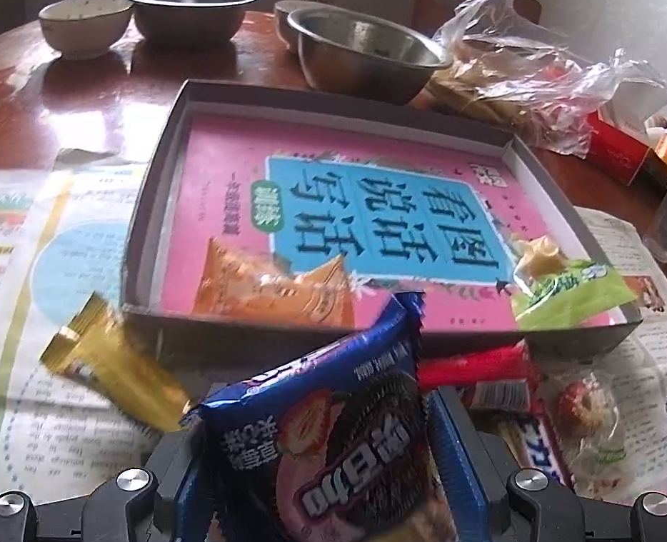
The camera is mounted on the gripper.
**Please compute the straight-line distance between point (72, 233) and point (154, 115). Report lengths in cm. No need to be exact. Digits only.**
16

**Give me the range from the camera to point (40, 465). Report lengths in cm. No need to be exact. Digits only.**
14

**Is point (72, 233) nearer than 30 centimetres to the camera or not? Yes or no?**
Yes.

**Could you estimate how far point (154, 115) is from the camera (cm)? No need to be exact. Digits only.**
34

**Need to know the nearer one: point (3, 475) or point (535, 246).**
point (3, 475)

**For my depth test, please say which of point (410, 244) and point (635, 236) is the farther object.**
point (635, 236)

